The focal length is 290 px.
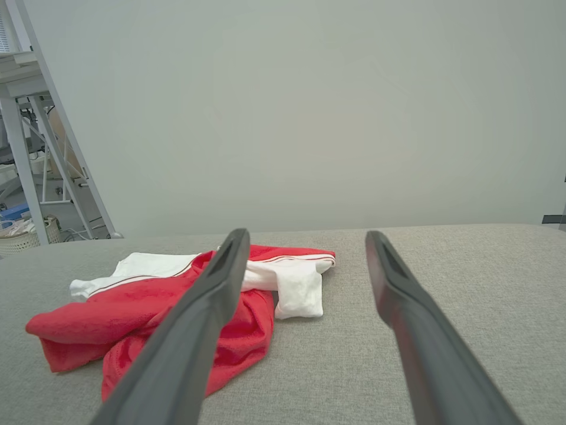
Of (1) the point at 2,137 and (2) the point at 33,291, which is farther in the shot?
(1) the point at 2,137

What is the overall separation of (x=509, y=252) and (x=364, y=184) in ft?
1.054

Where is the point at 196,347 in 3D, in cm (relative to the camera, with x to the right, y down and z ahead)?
(-2.0, 3.2, 6.8)

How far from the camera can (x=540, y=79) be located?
47.0 cm

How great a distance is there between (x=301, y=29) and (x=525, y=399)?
61.3 centimetres

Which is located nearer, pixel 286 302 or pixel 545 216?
pixel 286 302

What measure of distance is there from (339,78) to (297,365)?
1.682 ft

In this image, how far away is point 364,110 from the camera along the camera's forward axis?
57.5cm

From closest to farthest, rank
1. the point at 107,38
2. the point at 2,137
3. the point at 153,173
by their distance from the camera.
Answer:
the point at 107,38
the point at 153,173
the point at 2,137

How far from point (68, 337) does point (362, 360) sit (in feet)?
0.863

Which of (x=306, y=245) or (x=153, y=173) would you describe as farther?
(x=153, y=173)

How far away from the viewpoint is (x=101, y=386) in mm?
253

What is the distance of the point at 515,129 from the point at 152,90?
770mm

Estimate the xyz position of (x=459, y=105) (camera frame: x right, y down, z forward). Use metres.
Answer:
(0.333, -0.202, 0.523)

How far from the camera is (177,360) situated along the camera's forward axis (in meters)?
0.063

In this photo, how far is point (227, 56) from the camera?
1.975 feet

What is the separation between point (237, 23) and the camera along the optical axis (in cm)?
56.8

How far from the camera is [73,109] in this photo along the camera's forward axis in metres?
0.763

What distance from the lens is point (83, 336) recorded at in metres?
0.261

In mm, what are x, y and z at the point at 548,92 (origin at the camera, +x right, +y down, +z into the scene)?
(471, -214, 475)

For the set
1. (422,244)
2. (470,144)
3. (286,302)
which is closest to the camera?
(286,302)

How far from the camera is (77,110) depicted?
76.2 centimetres

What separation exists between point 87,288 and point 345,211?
515 millimetres
